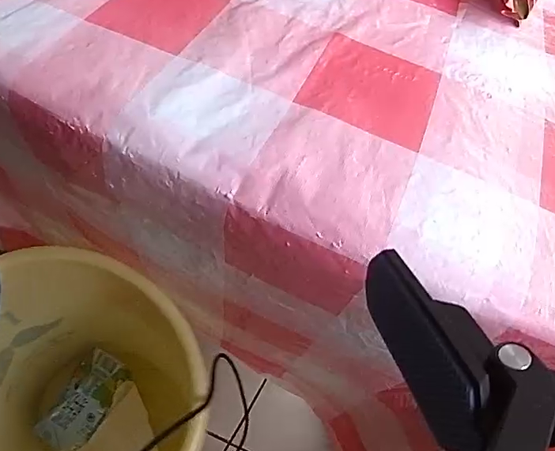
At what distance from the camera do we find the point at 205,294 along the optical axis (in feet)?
0.912

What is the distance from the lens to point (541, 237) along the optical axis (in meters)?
0.174

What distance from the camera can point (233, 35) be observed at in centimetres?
21.3

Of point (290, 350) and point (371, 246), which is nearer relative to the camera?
point (371, 246)

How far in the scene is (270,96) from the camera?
0.645ft

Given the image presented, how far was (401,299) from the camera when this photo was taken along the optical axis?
104 millimetres

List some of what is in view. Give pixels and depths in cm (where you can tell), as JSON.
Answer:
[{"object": "yellow bin", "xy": [183, 332]}, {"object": "small green carton", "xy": [81, 400], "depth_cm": 46.4}, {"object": "cable", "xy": [160, 438]}]

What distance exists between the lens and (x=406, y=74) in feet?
0.696

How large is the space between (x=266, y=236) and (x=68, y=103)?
0.098m

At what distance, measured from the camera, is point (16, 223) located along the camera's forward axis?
38.5 centimetres

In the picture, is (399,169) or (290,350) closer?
(399,169)

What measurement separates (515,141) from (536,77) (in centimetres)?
5.4

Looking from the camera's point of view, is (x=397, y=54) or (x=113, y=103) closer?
(x=113, y=103)

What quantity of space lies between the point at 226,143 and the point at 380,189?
6.1 centimetres

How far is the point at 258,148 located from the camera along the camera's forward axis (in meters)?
0.181

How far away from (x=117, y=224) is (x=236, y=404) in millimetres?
347

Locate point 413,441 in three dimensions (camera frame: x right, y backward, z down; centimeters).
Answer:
(9.3, -28.7, 14.3)

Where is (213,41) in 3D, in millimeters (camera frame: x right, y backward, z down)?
(-28, -210, -84)
